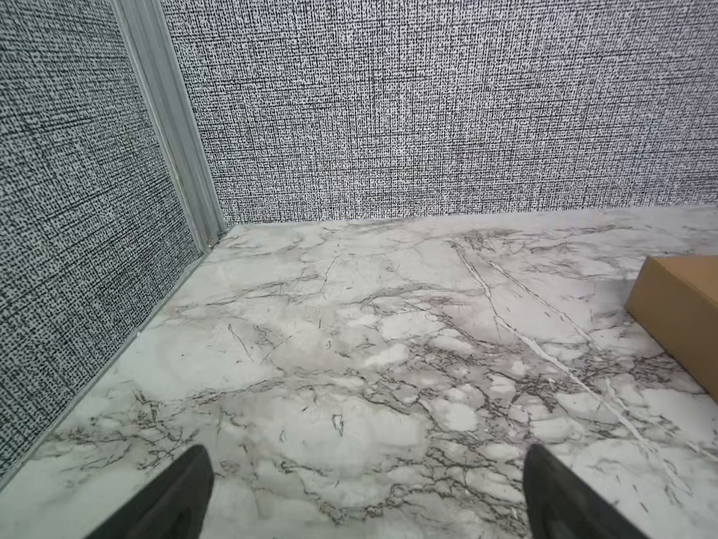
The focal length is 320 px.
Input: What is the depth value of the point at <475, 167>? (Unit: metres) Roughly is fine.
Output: Approximately 0.49 metres.
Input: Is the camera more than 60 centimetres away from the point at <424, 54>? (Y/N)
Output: N.
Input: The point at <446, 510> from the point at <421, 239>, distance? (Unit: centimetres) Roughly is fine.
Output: Approximately 30 centimetres.
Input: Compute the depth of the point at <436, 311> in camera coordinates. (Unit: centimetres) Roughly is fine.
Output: Approximately 30 centimetres.
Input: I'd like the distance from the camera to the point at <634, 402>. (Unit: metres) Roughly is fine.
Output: Approximately 0.21 metres.
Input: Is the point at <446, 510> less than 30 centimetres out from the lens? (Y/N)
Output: Y.
